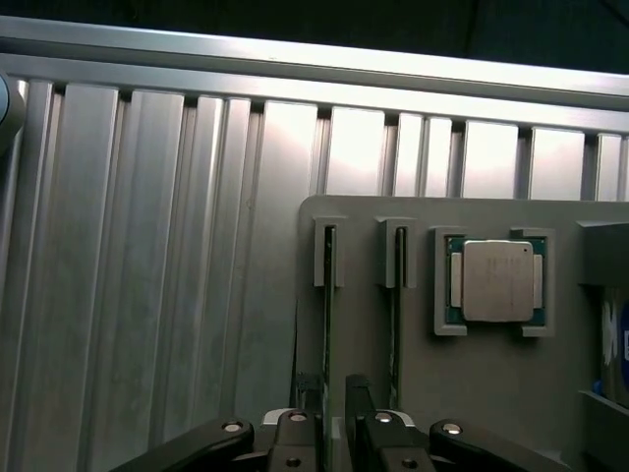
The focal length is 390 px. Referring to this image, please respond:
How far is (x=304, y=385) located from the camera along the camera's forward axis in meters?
0.217

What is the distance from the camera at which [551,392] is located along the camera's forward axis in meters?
0.215

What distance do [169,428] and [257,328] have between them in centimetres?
7.7

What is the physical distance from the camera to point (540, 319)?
0.205 meters

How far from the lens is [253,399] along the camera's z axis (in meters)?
0.223

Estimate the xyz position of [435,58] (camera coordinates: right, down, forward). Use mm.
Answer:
(74, -110, 231)

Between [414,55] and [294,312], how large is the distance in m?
0.169

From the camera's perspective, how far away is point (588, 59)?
1.123m

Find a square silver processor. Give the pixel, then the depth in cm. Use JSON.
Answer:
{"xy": [496, 280], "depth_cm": 20.3}

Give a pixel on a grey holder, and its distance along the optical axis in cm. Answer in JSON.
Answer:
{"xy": [372, 345], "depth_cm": 21.5}

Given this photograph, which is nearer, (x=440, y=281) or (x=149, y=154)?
(x=440, y=281)

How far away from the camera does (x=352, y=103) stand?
23.1cm

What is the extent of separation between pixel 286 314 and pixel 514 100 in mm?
189

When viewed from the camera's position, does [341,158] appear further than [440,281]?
Yes

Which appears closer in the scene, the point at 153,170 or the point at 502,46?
the point at 153,170

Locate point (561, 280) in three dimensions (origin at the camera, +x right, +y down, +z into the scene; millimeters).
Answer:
(141, 23, 218)

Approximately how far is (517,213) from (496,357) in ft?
0.269

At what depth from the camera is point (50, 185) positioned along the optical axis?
0.755ft

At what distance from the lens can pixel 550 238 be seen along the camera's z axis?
20.7 centimetres
